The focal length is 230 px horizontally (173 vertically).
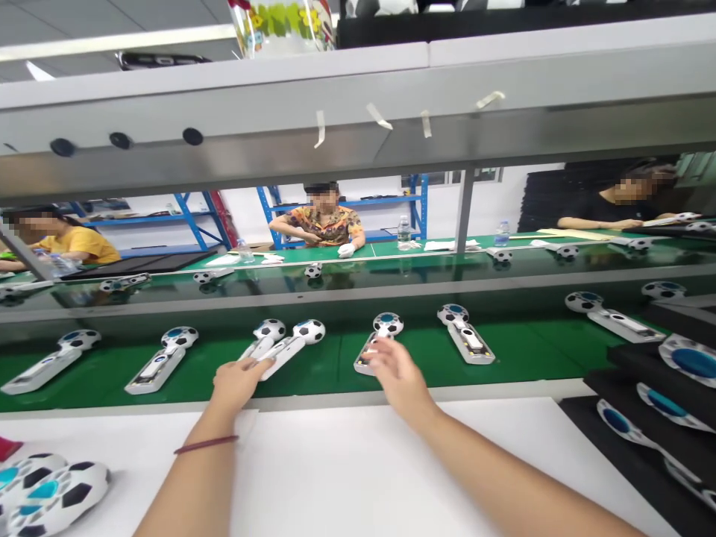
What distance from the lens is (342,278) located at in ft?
5.61

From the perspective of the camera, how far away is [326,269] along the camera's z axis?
158.4 cm

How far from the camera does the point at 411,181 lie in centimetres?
333.2

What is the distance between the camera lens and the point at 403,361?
306 mm

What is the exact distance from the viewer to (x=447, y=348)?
0.47m

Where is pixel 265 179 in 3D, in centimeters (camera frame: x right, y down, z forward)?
(-66.4, -84.7, 168.2)

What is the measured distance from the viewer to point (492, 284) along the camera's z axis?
76.6 centimetres

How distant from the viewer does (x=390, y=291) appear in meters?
0.89

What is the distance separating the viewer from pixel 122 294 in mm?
1034

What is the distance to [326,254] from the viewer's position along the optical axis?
1.34 meters

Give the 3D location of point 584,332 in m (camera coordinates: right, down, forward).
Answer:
(0.481, 0.180, 0.497)
